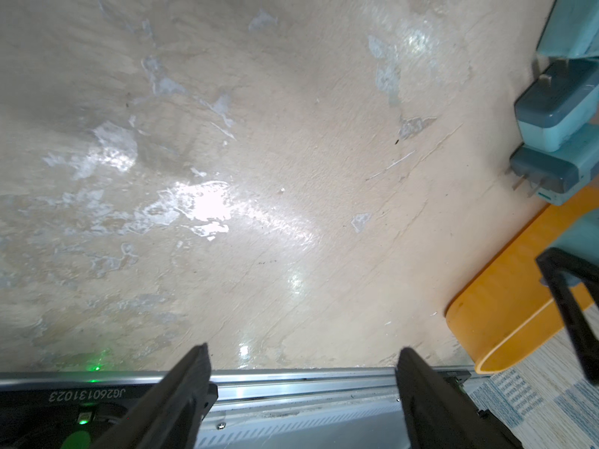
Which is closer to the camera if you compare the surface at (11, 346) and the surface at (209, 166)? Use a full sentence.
Of the surface at (11, 346) and the surface at (209, 166), the shallower in depth is the surface at (209, 166).

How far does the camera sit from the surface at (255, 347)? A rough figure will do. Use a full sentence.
In camera coordinates, the surface at (255, 347) has a depth of 23 centimetres.

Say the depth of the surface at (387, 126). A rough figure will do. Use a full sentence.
The camera sees the surface at (387, 126) at a depth of 15 centimetres.

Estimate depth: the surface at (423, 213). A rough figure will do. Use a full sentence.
From the viewpoint of this photo, the surface at (423, 213) is 20 centimetres away.

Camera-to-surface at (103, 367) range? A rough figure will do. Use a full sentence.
The surface at (103, 367) appears at a camera distance of 18 centimetres.

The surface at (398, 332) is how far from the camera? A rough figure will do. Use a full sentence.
The camera is separated from the surface at (398, 332) by 31 centimetres.

